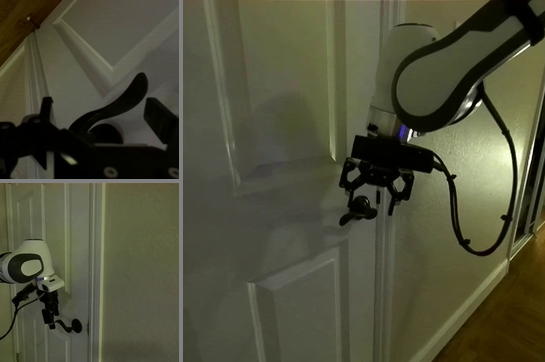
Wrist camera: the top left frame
The estimated depth of the surface at 108,43 from the camera is 40 cm.
The estimated depth of the surface at 32,85 from the camera is 52 cm.
The estimated depth of the surface at 106,84 from the camera is 33 cm.
The estimated depth of the surface at 157,45 from the camera is 30 cm.
The estimated depth of the thin door stop at 34,22 from the camera is 95 cm.
The estimated depth of the surface at 98,19 from the camera is 51 cm.
